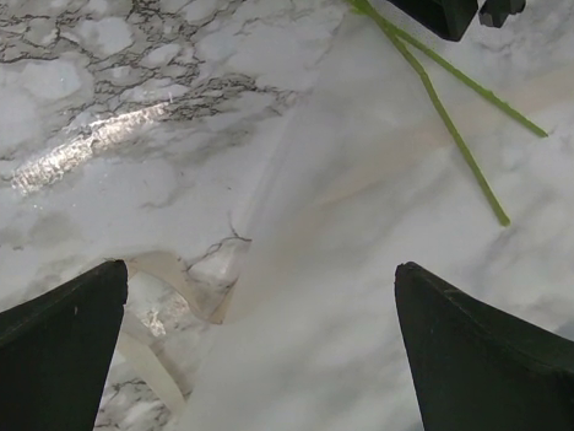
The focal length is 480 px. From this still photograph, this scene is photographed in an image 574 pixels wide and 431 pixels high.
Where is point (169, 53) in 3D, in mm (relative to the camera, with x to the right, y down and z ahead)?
(-74, -102, 299)

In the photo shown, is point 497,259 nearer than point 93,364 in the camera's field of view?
No

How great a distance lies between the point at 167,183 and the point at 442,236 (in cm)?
20.7

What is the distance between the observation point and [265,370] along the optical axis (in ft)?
1.147

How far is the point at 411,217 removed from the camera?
14.11 inches

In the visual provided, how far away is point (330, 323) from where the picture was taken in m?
0.356

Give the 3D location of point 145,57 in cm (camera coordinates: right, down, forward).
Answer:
(-8.8, -9.9, 29.6)

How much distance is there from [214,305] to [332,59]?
18.6 cm

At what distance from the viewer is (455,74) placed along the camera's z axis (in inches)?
13.64

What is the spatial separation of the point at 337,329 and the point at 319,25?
216 mm

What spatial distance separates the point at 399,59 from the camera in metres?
0.336

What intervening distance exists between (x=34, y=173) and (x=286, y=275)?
17.6 centimetres

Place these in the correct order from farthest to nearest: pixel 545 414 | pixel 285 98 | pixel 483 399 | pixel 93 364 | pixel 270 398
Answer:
pixel 270 398
pixel 285 98
pixel 93 364
pixel 483 399
pixel 545 414

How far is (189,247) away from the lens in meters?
0.322

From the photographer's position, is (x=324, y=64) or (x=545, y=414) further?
(x=324, y=64)

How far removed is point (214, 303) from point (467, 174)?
21.1cm

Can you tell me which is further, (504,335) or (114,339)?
(114,339)

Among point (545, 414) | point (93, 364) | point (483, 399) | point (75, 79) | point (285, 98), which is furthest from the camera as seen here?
point (285, 98)

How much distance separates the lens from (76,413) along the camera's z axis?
113 millimetres

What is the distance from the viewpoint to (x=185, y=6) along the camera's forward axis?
0.297m

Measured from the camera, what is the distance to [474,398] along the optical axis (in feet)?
0.303

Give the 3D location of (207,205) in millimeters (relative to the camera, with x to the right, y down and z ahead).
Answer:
(-53, -7, 320)

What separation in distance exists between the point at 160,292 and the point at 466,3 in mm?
248
